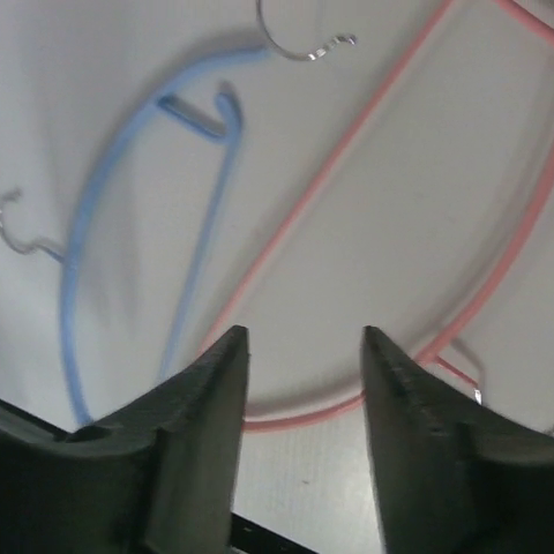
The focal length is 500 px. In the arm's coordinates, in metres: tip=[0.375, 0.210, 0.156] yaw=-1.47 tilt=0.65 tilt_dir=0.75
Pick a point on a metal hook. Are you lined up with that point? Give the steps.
Metal hook: pixel (344, 39)
Going straight down, the gripper lands at: (417, 215)
Error right in the image ≈ -0.046 m
Error up in the image ≈ 0.089 m
Image right, in the arm's axes = (cos(yaw), sin(yaw)) = (cos(-1.47), sin(-1.47)) = (0.101, -0.995)
Image up, in the arm's axes = (-sin(yaw), cos(yaw)) = (0.995, 0.101)
Move = error right × image right + error up × image up = -0.046 × (0.101, -0.995) + 0.089 × (0.995, 0.101) = (0.084, 0.055) m
New position = tip + move = (0.375, 0.210) + (0.084, 0.055) = (0.459, 0.265) m
Distance to move = √(0.084² + 0.055²) = 0.100 m
Lined up (within 0.02 m)? 0.100 ≥ 0.02, so no
